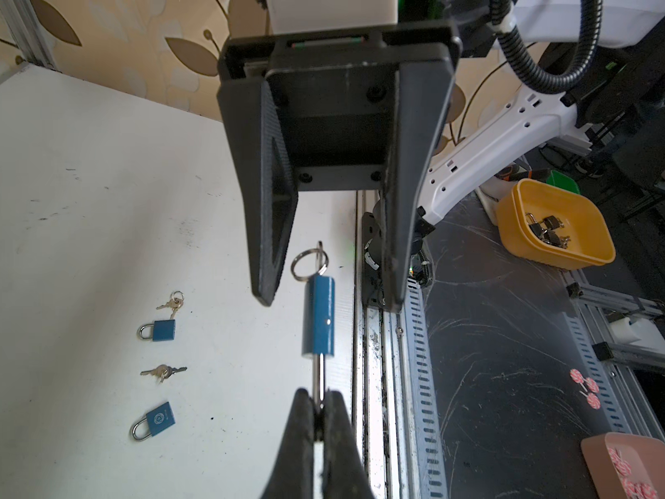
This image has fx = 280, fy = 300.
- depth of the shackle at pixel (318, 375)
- 9.1 cm.
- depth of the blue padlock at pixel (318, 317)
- 9.4 cm.
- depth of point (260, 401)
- 35.6 cm.
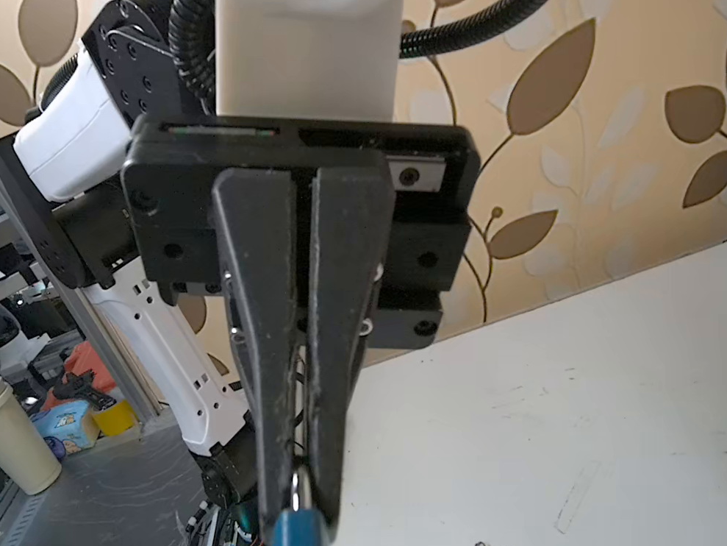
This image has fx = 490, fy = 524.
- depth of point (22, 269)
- 82.0 cm.
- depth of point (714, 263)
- 75.4 cm.
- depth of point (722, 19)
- 74.5 cm.
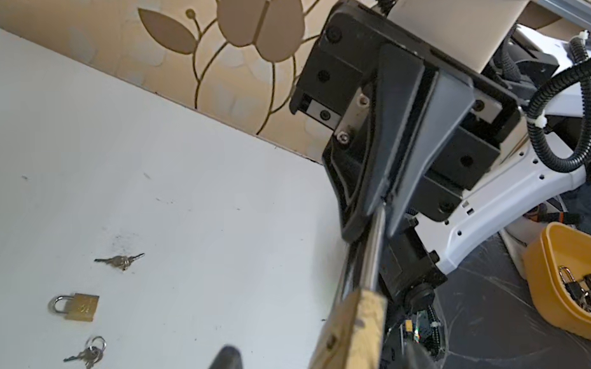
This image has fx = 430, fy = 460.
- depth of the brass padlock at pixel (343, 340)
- 9.6 cm.
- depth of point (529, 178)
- 44.8 cm.
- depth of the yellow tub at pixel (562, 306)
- 68.7 cm.
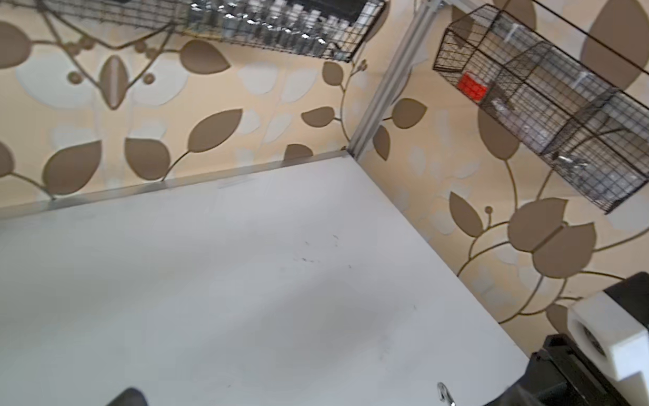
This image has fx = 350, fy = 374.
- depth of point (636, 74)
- 55.7 cm.
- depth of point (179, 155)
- 63.6 cm.
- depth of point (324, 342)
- 54.0 cm.
